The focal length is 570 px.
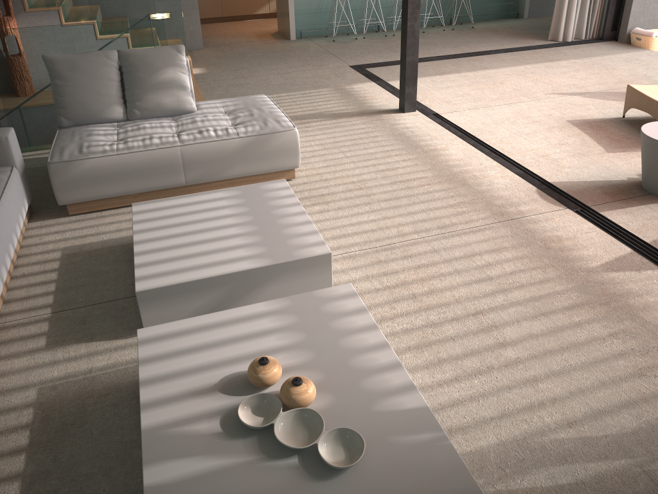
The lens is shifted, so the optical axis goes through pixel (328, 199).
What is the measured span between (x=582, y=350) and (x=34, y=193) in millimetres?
3565

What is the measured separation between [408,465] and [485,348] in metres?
0.91

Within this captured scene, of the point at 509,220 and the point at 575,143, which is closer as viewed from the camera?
the point at 509,220

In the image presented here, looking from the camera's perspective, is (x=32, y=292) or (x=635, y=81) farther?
(x=635, y=81)

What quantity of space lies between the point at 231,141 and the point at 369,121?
5.67 feet

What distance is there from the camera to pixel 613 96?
5637 mm

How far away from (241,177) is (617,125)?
3283mm

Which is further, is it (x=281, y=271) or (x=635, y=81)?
(x=635, y=81)

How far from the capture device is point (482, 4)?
9373 mm

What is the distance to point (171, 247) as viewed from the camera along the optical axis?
9.13 feet

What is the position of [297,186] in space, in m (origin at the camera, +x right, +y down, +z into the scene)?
(-0.22, -0.09, 3.95)

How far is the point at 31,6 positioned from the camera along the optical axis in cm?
608

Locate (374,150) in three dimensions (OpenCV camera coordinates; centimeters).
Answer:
(36, -39, 450)

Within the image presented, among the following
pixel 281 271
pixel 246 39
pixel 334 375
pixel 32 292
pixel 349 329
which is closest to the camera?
pixel 334 375

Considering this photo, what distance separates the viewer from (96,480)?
6.32 feet

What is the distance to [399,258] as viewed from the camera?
10.1 ft

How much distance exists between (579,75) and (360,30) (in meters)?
3.67

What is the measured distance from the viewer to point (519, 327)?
8.41ft

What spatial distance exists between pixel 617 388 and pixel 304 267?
4.58 ft

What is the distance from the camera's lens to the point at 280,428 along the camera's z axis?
69.8 inches

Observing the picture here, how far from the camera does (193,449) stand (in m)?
1.73

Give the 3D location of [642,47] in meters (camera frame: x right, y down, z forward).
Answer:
(4.13, -2.00, 7.48)

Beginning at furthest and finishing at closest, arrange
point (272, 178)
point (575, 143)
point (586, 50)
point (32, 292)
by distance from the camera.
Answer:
point (586, 50), point (575, 143), point (272, 178), point (32, 292)
